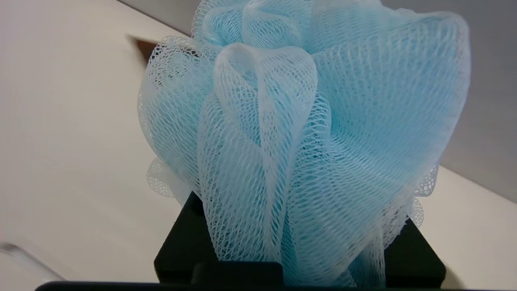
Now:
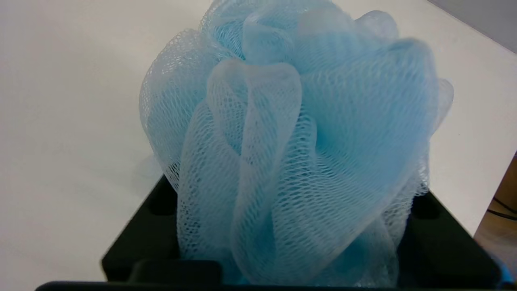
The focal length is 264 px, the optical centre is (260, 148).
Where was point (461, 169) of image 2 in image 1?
out of view
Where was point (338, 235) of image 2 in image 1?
moved
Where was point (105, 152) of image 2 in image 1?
out of view
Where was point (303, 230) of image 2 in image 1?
moved
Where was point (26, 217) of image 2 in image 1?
out of view
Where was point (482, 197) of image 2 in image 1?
out of view
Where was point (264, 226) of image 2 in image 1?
moved
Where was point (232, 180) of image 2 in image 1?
moved
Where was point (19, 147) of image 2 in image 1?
out of view
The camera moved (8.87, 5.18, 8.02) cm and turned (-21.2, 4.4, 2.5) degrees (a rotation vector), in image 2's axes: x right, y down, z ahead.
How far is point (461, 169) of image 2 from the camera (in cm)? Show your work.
Same point in image 1: out of view, so can't triangulate
Depth by eye ≈ 26.0 cm
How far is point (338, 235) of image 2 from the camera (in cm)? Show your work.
Same point in image 1: it moved, so can't triangulate
Depth by eye ≈ 6.9 cm
